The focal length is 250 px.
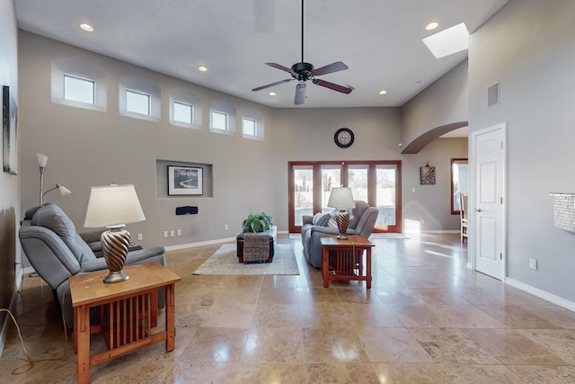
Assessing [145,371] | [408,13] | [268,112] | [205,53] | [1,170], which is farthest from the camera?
[268,112]

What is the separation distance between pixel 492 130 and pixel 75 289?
4.84 meters

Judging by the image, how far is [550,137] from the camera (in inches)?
107

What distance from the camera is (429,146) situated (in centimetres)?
710

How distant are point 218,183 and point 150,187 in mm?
1504

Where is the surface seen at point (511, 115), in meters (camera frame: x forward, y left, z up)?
(3.16, -2.86, 0.97)

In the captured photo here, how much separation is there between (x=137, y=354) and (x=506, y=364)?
8.61ft

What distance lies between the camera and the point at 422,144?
6562mm

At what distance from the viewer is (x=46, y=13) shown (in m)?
3.29

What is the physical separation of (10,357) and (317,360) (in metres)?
2.23

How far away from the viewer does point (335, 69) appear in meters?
2.77

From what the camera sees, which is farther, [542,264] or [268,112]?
[268,112]

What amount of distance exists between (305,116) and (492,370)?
648 centimetres

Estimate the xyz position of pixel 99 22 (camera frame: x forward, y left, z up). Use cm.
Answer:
(348, 264, 237)

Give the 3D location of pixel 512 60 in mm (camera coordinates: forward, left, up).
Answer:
(3129, -2843, 1657)

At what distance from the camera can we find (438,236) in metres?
6.44

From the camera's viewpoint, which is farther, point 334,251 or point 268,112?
point 268,112

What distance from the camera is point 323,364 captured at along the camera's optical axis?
1.72m

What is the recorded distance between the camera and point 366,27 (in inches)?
141

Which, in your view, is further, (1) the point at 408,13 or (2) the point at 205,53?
(2) the point at 205,53

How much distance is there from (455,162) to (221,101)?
659cm

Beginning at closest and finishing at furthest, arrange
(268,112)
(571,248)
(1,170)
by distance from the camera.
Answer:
(1,170) → (571,248) → (268,112)

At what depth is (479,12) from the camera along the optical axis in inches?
131
